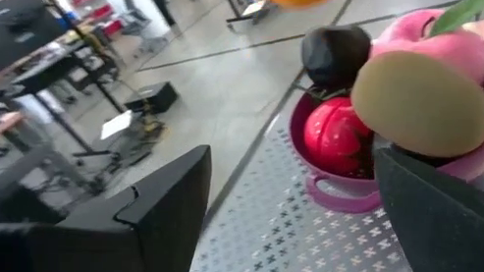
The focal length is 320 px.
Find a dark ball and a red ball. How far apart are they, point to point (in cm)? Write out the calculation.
Dark ball: at (336, 57), depth ≈ 24.0 cm
Red ball: at (336, 133), depth ≈ 21.6 cm
Difference across the image ≈ 5.5 cm
Depth difference = 24.0 - 21.6 = 2.4 cm
Distance = √(difference across the image² + depth difference²) = √(5.5² + 2.4²) = 6.0 cm
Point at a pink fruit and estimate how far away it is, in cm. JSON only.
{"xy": [445, 48], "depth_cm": 19.2}
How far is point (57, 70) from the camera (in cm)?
259.6
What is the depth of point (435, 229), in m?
0.07
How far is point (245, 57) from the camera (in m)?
3.40
